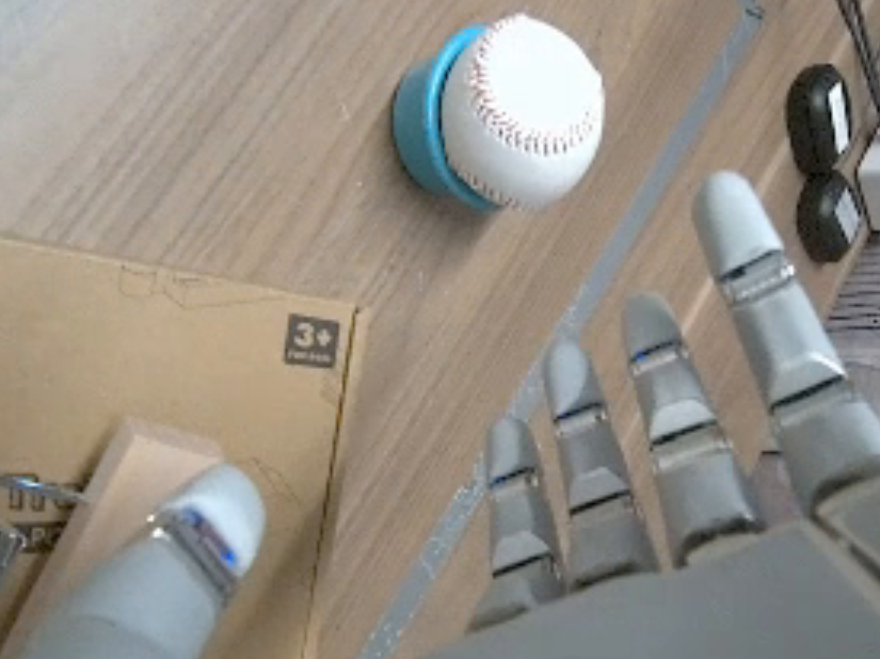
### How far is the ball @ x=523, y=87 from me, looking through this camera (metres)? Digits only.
0.280

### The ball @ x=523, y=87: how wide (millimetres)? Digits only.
66

